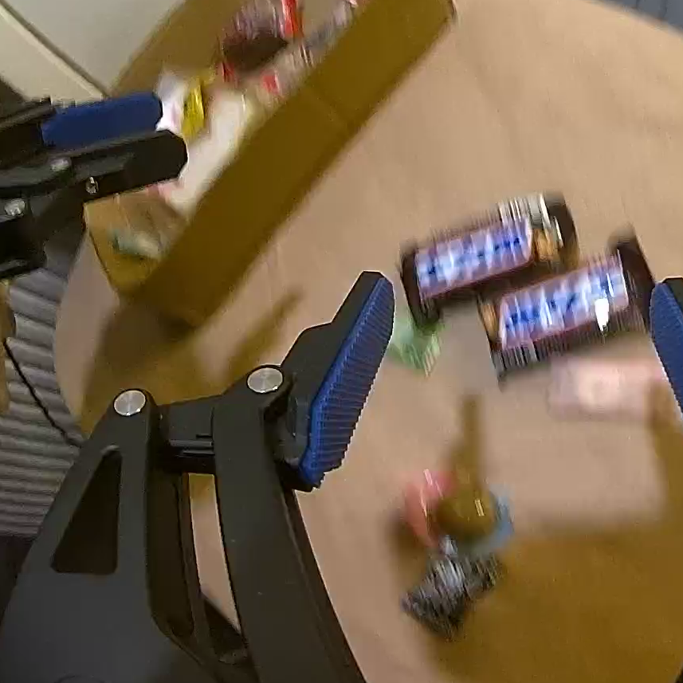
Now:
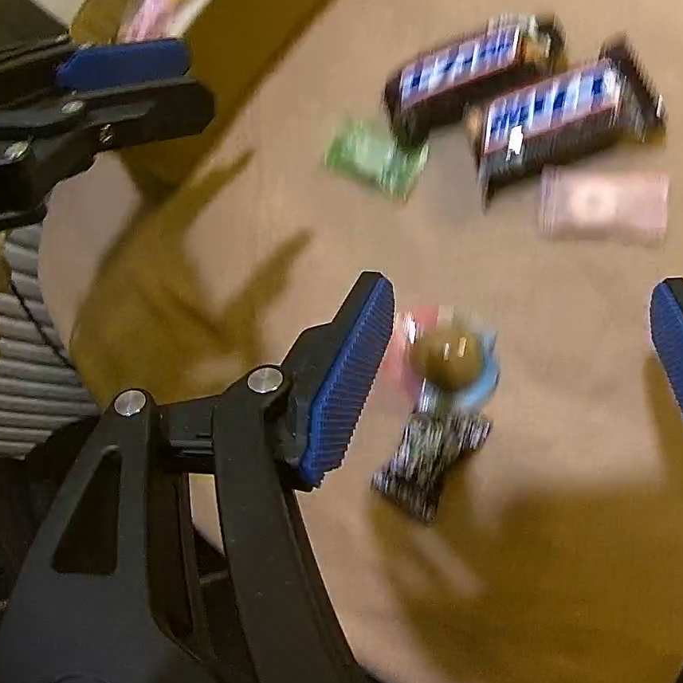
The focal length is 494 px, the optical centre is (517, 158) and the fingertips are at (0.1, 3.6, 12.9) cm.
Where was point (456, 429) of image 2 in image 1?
[475, 570]
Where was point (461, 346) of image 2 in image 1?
[478, 507]
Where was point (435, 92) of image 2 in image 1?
[453, 285]
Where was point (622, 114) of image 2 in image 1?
[627, 313]
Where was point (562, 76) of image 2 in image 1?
[570, 275]
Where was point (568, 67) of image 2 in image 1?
[577, 264]
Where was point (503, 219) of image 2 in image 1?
[517, 397]
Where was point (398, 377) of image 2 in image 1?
[422, 525]
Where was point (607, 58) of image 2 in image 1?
[614, 256]
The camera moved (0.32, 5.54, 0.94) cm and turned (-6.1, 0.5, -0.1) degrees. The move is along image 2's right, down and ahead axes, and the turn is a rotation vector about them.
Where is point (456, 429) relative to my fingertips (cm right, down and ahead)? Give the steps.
In image 1: (475, 570)
Lens distortion: too large to triangulate
Estimated depth ≈ 15.6 cm
Right of the camera ≈ -2.2 cm
Down from the camera ≈ 9.7 cm
From the fingertips = (right, down, depth) − fingertips = (-2.2, 9.7, 15.6) − (0.1, 3.6, 12.9) = (-2.3, 6.1, 2.7) cm
If I closed now, would that point be between the fingertips? no
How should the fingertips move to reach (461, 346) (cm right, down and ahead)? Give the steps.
In image 1: (478, 507)
Lens distortion: too large to triangulate
Estimated depth ≈ 16.5 cm
Right of the camera ≈ -2.0 cm
Down from the camera ≈ 6.7 cm
From the fingertips = (right, down, depth) − fingertips = (-2.0, 6.7, 16.5) − (0.1, 3.6, 12.9) = (-2.1, 3.1, 3.6) cm
If I closed now, would that point be between the fingertips? no
